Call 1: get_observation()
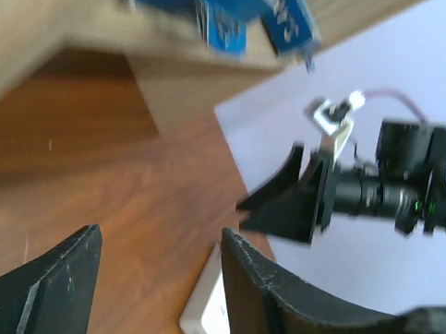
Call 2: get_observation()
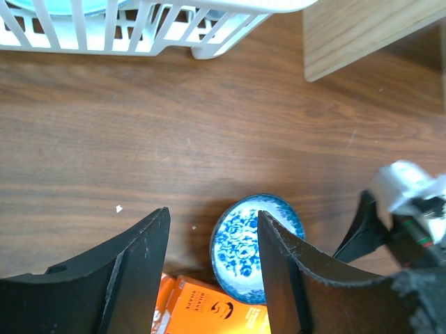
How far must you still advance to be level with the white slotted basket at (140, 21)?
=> 14.6 centimetres
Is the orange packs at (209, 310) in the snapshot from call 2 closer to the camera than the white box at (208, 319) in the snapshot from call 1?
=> Yes
